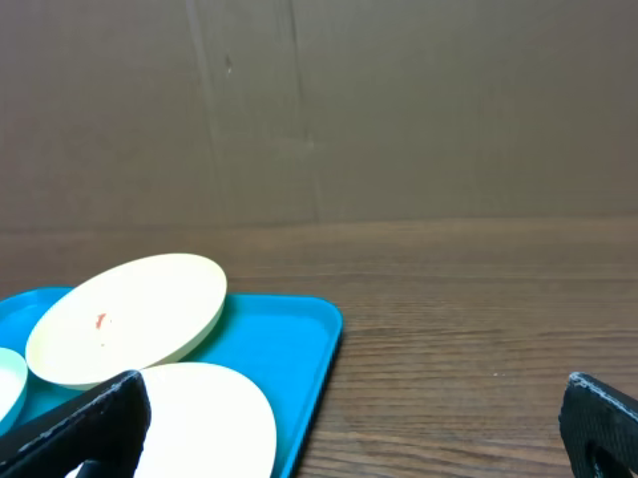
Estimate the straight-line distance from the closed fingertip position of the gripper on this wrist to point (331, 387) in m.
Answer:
0.262

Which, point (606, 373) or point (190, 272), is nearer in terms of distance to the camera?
point (606, 373)

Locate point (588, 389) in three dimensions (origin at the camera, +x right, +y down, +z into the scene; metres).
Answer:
(0.053, 0.030, 0.080)

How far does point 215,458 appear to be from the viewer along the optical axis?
11.67 inches

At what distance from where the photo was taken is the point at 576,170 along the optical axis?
52.6 cm

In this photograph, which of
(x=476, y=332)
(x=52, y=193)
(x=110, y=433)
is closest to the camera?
(x=110, y=433)

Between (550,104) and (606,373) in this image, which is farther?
(550,104)

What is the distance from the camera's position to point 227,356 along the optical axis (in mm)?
394

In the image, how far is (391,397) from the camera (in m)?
0.323

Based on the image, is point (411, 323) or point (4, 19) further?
point (4, 19)

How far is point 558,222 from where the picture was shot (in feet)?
1.750

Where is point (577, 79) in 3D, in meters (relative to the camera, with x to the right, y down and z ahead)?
(0.306, -0.190, 0.483)

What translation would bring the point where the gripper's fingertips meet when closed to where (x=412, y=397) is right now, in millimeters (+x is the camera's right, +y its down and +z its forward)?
(64, 85, 225)

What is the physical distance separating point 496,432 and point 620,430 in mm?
242

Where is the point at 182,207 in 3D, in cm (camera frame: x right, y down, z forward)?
(-21.5, -5.0, 70.4)

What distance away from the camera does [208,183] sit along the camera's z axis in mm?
674

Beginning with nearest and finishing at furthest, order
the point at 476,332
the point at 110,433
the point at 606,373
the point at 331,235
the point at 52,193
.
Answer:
the point at 110,433 < the point at 606,373 < the point at 476,332 < the point at 331,235 < the point at 52,193

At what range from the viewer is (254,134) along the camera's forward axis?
62.1 centimetres

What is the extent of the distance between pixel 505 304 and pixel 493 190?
0.215 meters

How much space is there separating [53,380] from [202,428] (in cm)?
14.2

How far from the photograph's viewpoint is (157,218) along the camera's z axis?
2.377ft

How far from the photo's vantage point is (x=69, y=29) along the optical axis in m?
0.624

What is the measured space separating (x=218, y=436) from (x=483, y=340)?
22.5 cm

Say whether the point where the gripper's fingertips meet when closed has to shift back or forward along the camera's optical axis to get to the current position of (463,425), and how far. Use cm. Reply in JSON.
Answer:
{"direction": "forward", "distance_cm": 19.6}

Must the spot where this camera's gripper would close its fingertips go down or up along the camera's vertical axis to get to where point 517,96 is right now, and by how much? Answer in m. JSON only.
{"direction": "up", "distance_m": 0.210}

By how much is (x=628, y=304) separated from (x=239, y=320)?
14.48 inches

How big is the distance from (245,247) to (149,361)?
255mm
